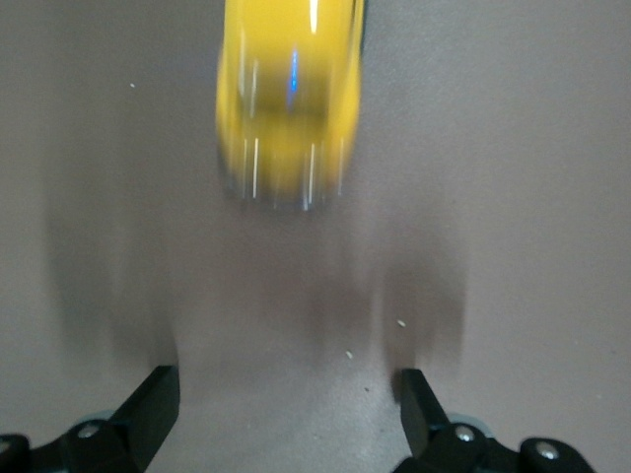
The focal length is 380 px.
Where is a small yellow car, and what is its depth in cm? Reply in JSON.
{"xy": [290, 61], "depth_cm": 11.0}
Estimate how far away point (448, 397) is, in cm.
14.6
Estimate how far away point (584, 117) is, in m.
0.137
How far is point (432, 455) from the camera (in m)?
0.094
